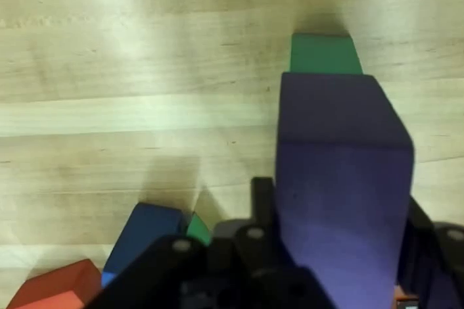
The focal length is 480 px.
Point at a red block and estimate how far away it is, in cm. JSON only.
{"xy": [54, 294], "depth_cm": 38.7}
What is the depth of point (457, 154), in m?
0.32
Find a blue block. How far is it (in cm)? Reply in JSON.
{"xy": [154, 221], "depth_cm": 35.8}
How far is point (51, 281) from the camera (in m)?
0.41
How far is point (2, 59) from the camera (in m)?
0.33
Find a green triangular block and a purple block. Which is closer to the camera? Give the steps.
Green triangular block: pixel (323, 54), depth ≈ 26.1 cm
Purple block: pixel (344, 152), depth ≈ 13.1 cm
Compare the depths: 13.1 < 26.1
Closer to the camera: purple block
